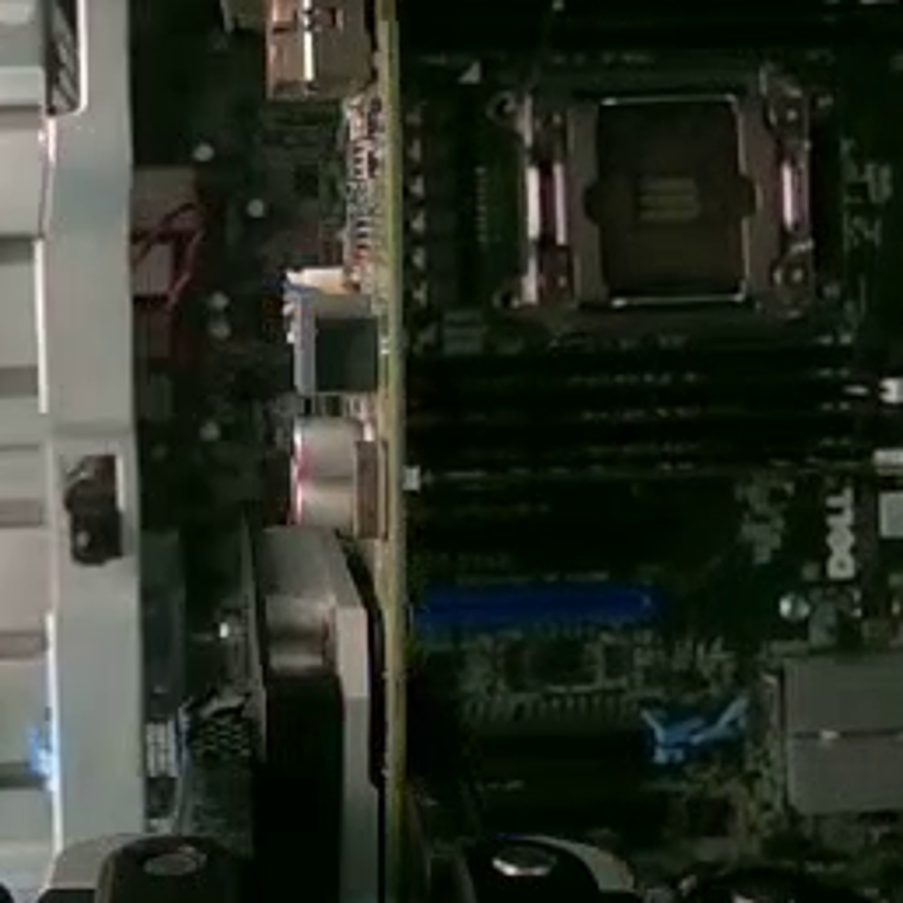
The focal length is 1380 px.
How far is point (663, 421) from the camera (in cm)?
40.2
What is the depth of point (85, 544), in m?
0.251
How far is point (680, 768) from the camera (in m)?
0.404
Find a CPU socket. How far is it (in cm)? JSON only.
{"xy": [663, 187], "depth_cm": 40.2}
